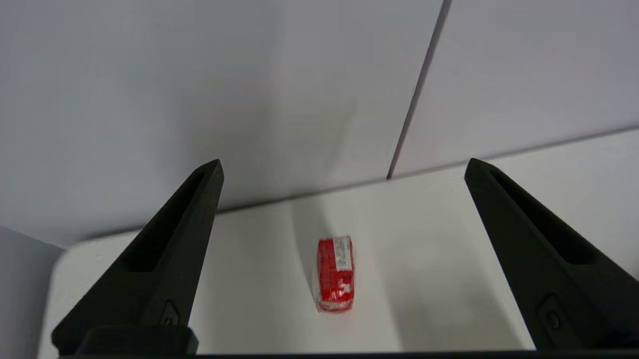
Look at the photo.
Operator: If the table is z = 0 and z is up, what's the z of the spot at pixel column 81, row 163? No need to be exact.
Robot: 12 cm.
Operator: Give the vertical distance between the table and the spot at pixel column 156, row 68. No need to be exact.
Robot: 20 cm.
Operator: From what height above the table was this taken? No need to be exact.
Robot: 34 cm.
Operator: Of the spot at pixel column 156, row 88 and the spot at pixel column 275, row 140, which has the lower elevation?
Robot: The spot at pixel column 275, row 140.
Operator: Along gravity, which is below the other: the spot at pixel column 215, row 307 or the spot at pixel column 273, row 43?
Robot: The spot at pixel column 215, row 307.
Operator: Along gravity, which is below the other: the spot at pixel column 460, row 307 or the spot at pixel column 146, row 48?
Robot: The spot at pixel column 460, row 307.
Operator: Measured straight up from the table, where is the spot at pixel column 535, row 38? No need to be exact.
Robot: 17 cm.
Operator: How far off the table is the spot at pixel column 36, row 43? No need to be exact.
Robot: 23 cm.
